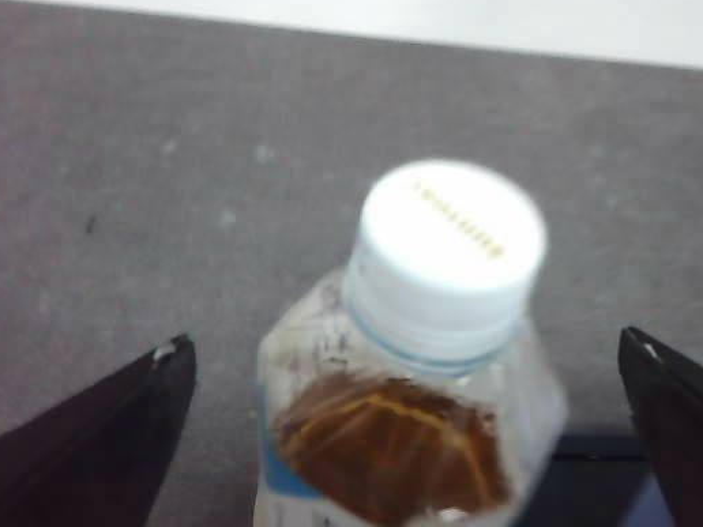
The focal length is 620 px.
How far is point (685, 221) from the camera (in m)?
0.47
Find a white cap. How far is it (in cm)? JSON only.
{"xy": [451, 237], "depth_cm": 9.6}
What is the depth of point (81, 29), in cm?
54.8
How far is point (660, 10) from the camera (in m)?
0.62
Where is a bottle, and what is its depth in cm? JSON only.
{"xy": [413, 401], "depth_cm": 10.0}
